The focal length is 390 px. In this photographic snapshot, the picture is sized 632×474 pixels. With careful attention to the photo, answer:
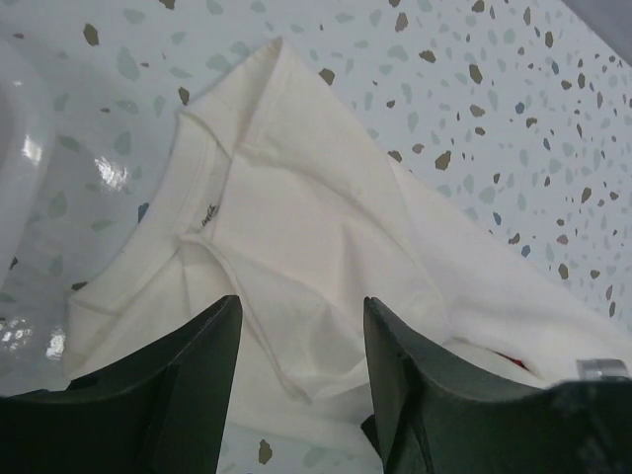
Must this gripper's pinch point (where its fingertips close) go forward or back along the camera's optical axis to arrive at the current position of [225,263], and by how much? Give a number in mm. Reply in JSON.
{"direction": "forward", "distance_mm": 136}

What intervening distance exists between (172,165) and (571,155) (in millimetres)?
448

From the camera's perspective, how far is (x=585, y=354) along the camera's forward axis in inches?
18.48

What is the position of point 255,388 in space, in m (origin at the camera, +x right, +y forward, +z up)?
(-0.052, 0.296, -0.114)

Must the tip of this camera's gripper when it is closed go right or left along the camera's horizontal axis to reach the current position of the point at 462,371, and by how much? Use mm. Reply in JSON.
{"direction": "right", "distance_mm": 37}

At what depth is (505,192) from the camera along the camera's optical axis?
40.9 centimetres

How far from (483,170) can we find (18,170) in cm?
38.0

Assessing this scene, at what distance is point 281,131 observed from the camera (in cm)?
30.4

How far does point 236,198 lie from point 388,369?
0.717 ft

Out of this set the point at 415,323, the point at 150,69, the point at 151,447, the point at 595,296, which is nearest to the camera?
the point at 151,447

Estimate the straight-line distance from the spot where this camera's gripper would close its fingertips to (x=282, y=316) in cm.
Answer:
16.3

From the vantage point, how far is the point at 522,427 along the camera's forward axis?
0.041 meters

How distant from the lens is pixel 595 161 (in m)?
0.477

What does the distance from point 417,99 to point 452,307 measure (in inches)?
8.02

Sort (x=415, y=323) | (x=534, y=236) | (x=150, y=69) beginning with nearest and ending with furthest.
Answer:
(x=150, y=69) → (x=415, y=323) → (x=534, y=236)

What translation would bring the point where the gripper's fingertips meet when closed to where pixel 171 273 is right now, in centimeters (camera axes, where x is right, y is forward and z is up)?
(-9.8, 12.2, 0.1)

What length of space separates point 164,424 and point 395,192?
0.302m

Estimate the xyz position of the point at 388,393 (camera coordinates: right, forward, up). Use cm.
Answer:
(1.7, 9.7, -3.9)

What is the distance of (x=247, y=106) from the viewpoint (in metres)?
0.293

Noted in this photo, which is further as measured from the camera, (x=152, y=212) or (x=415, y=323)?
(x=415, y=323)

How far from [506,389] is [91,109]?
0.925ft

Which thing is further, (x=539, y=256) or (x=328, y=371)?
(x=539, y=256)

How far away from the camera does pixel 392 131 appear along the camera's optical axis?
349mm

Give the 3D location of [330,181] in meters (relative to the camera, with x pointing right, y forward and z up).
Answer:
(0.007, 0.322, 0.049)

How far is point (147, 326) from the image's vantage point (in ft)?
0.863

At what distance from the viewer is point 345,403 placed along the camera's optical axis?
12.95 inches

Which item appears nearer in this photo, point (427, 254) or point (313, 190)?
point (313, 190)
